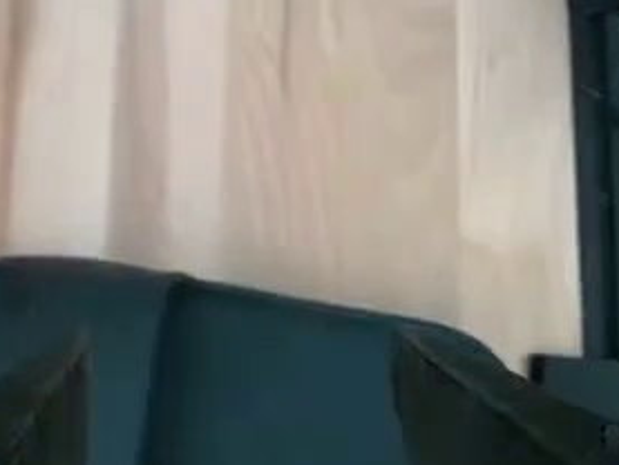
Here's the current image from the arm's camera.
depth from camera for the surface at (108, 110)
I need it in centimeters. Approximately 29.2 cm.
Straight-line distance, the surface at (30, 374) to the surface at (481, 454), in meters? Approximately 0.053 m.
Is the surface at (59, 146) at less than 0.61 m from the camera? Yep.
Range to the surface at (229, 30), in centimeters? Approximately 30.2 cm.
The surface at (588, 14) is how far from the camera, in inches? Approximately 12.0 in.
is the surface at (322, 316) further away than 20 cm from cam Yep.
